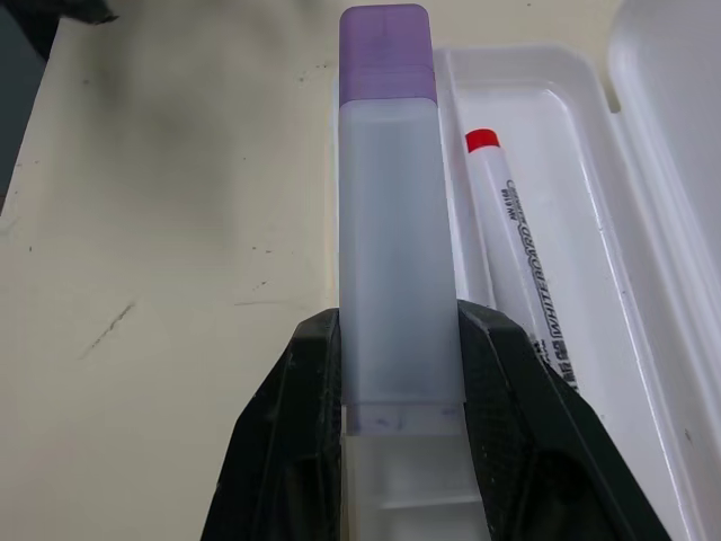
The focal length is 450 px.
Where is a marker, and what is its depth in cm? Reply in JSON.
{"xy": [522, 292], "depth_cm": 13.0}
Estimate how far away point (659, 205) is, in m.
0.133
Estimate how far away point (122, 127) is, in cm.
16.3
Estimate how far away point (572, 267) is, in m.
0.144
